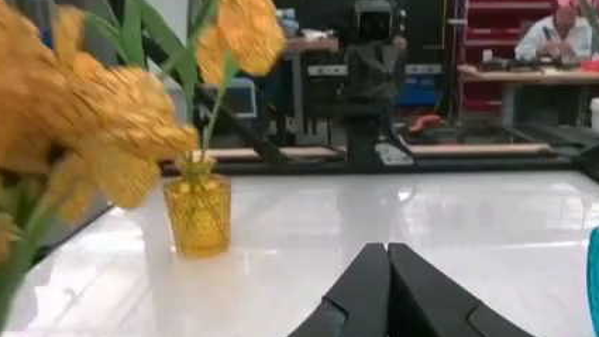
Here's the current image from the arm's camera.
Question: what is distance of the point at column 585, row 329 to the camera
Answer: 0.347 metres

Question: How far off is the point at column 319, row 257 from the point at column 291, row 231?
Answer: 0.076 metres

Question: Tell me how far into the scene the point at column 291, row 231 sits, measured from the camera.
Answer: 0.559 metres

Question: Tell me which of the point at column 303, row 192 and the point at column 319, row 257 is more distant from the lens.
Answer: The point at column 303, row 192

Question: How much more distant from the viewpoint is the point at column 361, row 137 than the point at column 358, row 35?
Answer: 0.167 metres

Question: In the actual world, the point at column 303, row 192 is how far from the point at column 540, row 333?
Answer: 0.400 metres

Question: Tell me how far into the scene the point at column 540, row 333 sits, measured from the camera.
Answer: 0.348 metres

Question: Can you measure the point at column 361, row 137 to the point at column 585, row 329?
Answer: 0.461 metres

